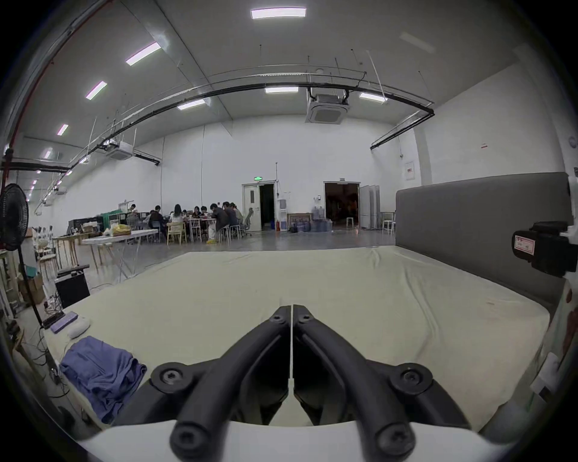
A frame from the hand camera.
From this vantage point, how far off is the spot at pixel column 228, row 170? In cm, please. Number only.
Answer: 693.0
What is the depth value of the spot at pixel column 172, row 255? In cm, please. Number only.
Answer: 325.3
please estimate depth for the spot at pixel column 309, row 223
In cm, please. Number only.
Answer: 664.8
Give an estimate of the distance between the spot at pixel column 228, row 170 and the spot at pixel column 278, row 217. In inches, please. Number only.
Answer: 120.0
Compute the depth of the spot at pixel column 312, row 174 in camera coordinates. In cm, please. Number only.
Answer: 706.1
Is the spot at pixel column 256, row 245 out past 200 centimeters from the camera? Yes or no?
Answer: Yes
